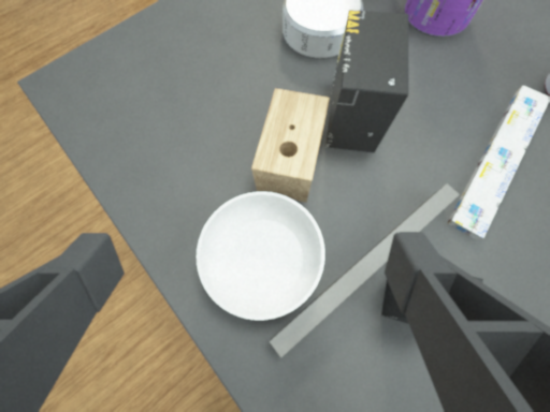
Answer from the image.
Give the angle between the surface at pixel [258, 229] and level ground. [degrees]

0

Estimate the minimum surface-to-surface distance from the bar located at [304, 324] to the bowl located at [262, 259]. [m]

0.006

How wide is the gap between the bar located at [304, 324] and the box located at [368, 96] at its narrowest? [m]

0.064

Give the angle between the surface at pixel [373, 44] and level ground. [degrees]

0

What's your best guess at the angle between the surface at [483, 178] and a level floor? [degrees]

0

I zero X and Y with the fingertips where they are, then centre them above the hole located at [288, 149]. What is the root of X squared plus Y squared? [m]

0.102

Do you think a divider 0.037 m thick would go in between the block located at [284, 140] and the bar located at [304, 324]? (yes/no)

yes

